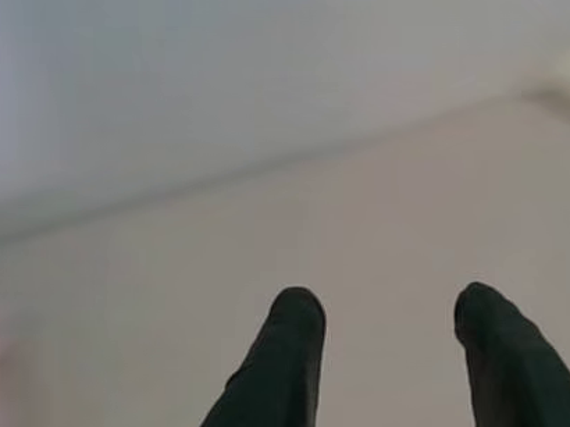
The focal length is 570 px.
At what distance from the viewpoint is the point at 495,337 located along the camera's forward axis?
8.2 cm

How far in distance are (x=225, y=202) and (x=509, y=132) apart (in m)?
0.458

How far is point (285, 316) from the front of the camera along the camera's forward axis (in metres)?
0.093

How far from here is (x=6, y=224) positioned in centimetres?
87.4

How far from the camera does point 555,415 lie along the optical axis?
0.214 ft

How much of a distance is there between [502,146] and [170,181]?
1.672ft

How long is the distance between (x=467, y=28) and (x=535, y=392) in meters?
0.908

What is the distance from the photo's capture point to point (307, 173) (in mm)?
877

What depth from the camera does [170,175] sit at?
88.3 cm

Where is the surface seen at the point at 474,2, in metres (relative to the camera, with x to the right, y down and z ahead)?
(0.295, -0.330, 0.864)

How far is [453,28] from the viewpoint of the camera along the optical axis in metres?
0.875

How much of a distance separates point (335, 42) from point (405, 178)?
22.6cm

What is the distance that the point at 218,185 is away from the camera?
0.893 meters

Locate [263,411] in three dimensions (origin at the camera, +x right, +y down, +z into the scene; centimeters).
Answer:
(-0.3, 2.4, 6.9)

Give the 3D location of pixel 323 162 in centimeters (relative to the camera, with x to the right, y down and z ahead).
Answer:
(6.1, -8.1, 89.7)

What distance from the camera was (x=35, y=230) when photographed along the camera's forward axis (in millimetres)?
885
